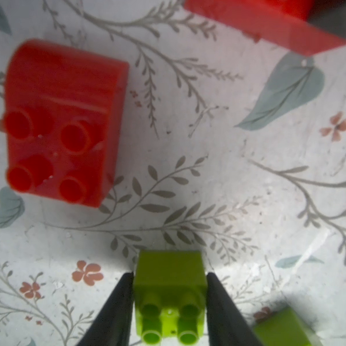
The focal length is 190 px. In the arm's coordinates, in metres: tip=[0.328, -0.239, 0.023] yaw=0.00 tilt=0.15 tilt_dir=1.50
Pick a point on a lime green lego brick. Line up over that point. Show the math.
Lime green lego brick: pixel (170, 287)
Spot straight below the gripper: (167, 281)
Gap right in the picture ≈ 0.001 m
Gap up in the picture ≈ 0.009 m (measured in the arm's xy plane; from this camera angle, the point appears below the landing spot)
Picture right, in the arm's axes = (cos(yaw), sin(yaw)) = (cos(0.00), sin(0.00)) = (1.000, 0.000)
Picture up, in the arm's axes = (-sin(yaw), cos(yaw)) = (0.000, 1.000)
Move = gap right · picture right + gap up · picture up = 0.001 · (1.000, 0.000) + 0.009 · (0.000, 1.000) = (0.001, 0.009) m
Target = tip + move = (0.328, -0.239) + (0.001, 0.009) = (0.329, -0.230) m
Distance to move = √(0.001² + 0.009²) = 0.009 m
Already lined up (within 0.02 m)? 0.009 < 0.02, so yes
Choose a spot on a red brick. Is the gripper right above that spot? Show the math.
Red brick: pixel (61, 125)
Spot straight below the gripper: (167, 281)
Gap right in the picture ≈ -0.033 m
Gap up in the picture ≈ 0.072 m
Picture right, in the arm's axes = (cos(yaw), sin(yaw)) = (cos(0.00), sin(0.00)) = (1.000, 0.000)
Picture up, in the arm's axes = (-sin(yaw), cos(yaw)) = (0.000, 1.000)
Move = gap right · picture right + gap up · picture up = -0.033 · (1.000, 0.000) + 0.072 · (0.000, 1.000) = (-0.033, 0.072) m
Target = tip + move = (0.328, -0.239) + (-0.033, 0.072) = (0.295, -0.167) m
Distance to move = √((-0.033)² + 0.072²) = 0.079 m
Lined up (within 0.02 m)? 0.079 ≥ 0.02, so no
